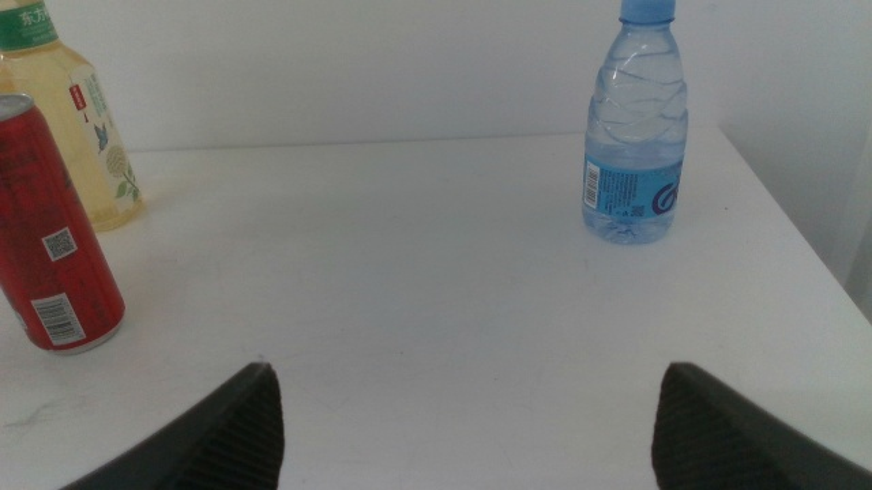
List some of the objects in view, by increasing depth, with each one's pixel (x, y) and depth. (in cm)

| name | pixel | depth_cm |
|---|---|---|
| red soda can | [56, 278] | 35.4 |
| clear plastic water bottle | [636, 129] | 39.7 |
| yellow juice bottle | [64, 86] | 45.4 |

